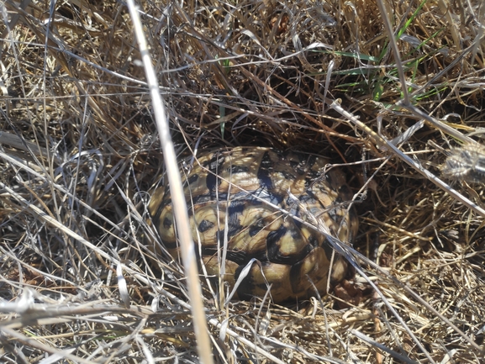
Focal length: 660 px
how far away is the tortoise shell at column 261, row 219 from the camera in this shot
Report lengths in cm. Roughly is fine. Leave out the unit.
51
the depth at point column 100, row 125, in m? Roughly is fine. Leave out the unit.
0.56
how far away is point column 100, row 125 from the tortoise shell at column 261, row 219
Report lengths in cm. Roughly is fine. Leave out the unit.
17
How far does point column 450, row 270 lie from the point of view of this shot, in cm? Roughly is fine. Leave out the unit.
55
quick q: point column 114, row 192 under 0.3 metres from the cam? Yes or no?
no
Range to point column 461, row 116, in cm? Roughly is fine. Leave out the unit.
56
